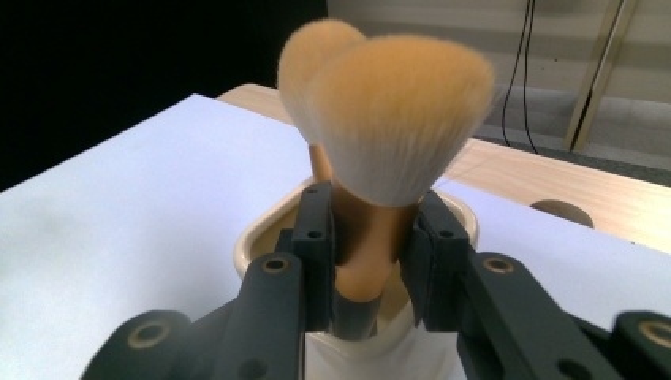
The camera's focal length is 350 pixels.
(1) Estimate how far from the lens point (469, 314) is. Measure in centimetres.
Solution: Maybe 7.1cm.
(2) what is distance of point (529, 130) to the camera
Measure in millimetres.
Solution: Approximately 1385mm.
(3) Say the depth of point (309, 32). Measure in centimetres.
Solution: Maybe 13.0cm.
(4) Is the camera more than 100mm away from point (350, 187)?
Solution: no
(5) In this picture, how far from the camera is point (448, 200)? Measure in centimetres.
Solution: 13.6cm, roughly.
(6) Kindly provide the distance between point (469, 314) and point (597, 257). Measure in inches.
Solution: Best guess: 8.8in.
